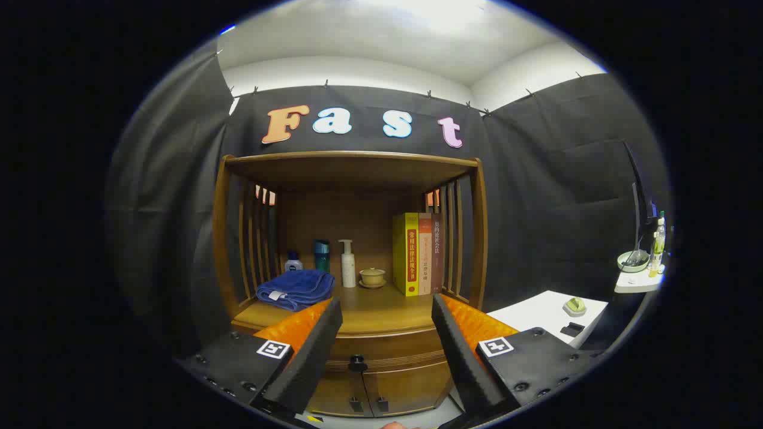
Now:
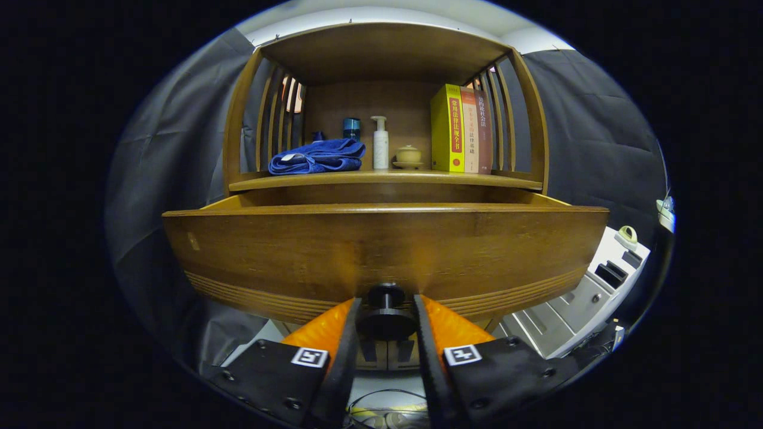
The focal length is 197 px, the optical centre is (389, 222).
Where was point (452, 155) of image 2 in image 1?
[408, 283]
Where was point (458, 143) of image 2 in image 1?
[413, 274]
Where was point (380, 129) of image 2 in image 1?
[347, 252]
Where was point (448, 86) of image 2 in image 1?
[407, 215]
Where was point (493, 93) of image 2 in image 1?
[449, 216]
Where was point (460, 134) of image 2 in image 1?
[415, 265]
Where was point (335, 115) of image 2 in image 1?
[306, 230]
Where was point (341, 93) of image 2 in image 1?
[312, 206]
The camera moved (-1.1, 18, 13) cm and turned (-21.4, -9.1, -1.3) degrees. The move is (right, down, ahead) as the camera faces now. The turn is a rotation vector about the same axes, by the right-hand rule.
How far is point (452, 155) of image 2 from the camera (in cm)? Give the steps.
Same point in image 1: (408, 283)
Lens distortion: too large to triangulate
Estimated depth ~ 42.4 cm
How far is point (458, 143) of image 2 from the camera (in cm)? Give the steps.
Same point in image 1: (413, 274)
Lens distortion: too large to triangulate
Estimated depth ~ 41.5 cm
